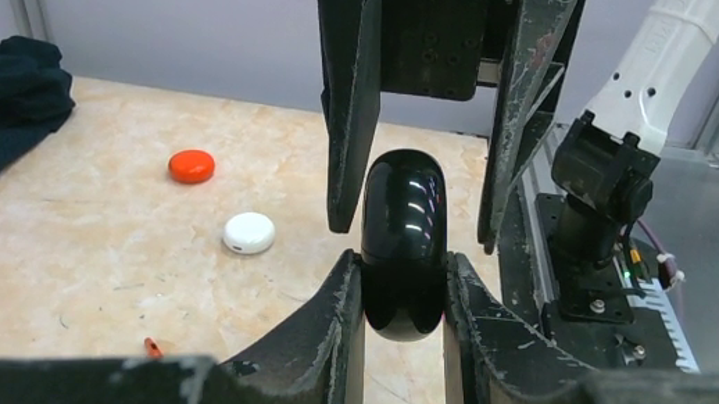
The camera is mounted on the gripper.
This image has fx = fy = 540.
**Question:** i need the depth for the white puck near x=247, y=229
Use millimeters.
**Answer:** 518 mm

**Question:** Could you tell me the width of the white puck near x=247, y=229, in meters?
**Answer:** 0.046 m

